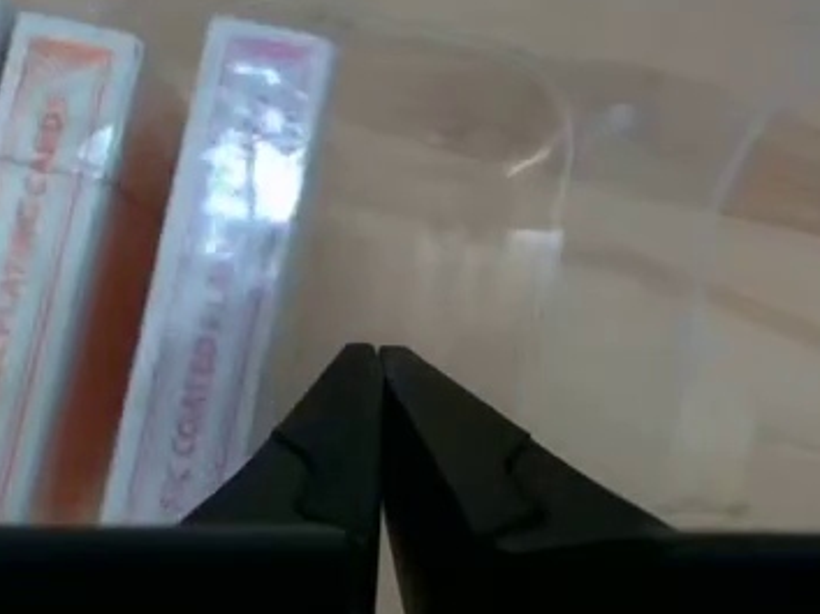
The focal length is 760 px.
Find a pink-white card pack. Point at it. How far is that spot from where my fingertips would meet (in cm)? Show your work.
Where the fingertips would meet: at (384, 377), depth ~ 10.9 cm
Pink-white card pack: at (253, 126), depth ~ 10.9 cm
Forward = object depth - fingertip depth = 10.9 - 10.9 = 0.0 cm
Right of the fingertips ~ -1.9 cm
Down from the fingertips ~ -3.6 cm
Straight-line distance = sqrt(forward**2 + right**2 + down**2) = sqrt(0.0**2 + (-1.9)**2 + (-3.6)**2) = 4.1 cm
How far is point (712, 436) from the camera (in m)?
0.176
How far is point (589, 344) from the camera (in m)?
0.177
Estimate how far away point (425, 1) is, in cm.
18.2
